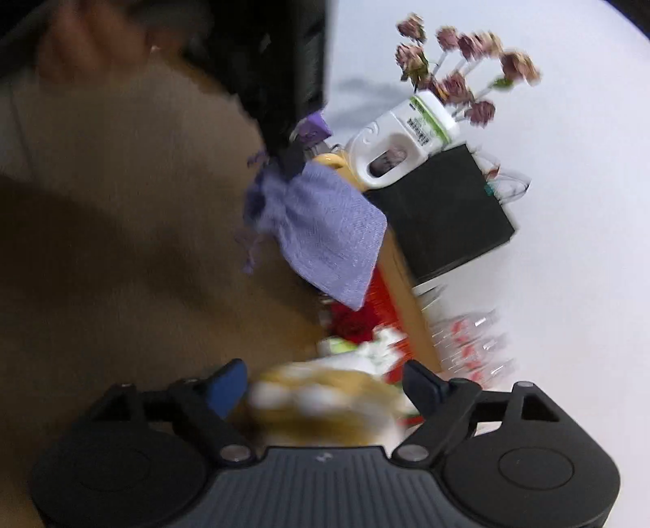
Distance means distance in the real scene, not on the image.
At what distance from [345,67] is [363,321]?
96.3 centimetres

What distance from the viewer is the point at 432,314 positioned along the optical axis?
68.9 cm

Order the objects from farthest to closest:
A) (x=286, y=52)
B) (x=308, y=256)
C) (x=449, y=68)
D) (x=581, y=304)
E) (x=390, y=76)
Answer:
(x=390, y=76), (x=449, y=68), (x=581, y=304), (x=308, y=256), (x=286, y=52)

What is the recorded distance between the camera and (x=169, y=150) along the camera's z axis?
224 mm

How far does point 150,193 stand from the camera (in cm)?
19.1

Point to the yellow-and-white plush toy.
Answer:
[325, 406]

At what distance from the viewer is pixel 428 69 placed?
1.862 ft

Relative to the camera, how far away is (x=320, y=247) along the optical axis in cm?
22.9

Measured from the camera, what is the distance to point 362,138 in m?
0.48

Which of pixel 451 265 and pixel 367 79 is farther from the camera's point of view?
pixel 367 79

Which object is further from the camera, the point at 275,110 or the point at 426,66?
the point at 426,66

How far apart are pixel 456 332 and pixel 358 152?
17.01 inches

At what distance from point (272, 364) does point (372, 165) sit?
1.467ft

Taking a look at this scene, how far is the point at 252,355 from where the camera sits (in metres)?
0.23

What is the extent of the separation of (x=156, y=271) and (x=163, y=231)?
35 mm

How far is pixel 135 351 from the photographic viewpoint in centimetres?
14.3

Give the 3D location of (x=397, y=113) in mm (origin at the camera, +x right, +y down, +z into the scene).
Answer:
(127, -314, 452)

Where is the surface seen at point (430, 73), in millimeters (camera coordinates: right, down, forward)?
(265, -551, 579)
